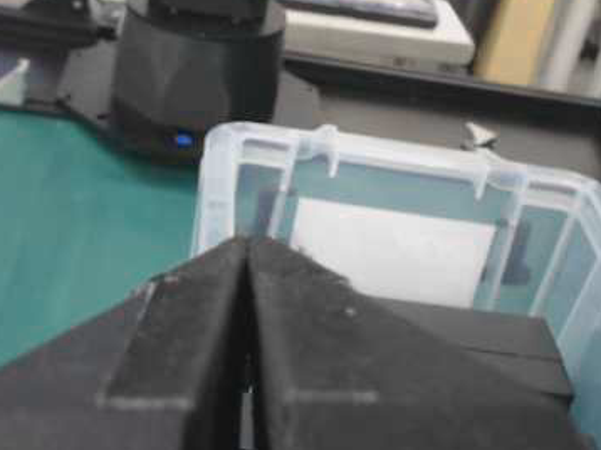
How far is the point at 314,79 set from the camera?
90.6 centimetres

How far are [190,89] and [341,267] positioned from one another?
0.273 m

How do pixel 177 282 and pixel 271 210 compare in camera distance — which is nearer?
pixel 177 282

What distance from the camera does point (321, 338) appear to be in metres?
0.109

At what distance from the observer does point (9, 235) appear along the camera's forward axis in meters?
0.663

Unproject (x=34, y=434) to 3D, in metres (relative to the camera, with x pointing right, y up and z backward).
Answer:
(-0.021, -0.016, -0.085)

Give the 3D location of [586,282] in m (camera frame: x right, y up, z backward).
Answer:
(0.124, -0.025, -0.480)

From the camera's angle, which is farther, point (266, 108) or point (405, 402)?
point (266, 108)

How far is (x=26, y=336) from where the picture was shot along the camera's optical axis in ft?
1.928

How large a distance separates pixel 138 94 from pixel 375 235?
307 millimetres

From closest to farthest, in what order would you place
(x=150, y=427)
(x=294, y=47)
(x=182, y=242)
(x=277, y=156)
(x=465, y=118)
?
(x=150, y=427), (x=277, y=156), (x=182, y=242), (x=465, y=118), (x=294, y=47)

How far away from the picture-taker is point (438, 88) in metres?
0.913

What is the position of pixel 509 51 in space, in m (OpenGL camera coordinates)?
(0.343, 0.286, -1.813)

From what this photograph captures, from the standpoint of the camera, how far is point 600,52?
2347 millimetres

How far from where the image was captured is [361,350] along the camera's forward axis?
0.105m

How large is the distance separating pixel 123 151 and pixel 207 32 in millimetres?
108

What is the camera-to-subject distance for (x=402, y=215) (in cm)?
50.2

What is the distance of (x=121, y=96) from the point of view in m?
0.774

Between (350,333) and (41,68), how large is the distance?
2.558 ft

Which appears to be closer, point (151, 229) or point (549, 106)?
point (151, 229)

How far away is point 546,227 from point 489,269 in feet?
0.109

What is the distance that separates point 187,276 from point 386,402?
0.048 metres

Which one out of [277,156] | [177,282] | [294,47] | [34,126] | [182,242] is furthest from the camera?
[294,47]
